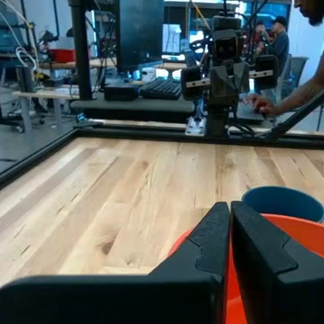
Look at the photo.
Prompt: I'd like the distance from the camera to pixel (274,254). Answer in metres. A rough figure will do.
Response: About 0.06 m.

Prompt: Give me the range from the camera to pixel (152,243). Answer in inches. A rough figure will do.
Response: It's roughly 15 in from the lens.

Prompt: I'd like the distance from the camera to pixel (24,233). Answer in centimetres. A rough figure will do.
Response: Somewhere near 41 cm.

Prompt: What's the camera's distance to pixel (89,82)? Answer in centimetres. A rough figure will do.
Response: It's roughly 120 cm from the lens.

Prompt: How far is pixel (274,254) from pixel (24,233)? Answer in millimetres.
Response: 411 mm or so.

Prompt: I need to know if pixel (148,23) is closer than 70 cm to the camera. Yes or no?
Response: No

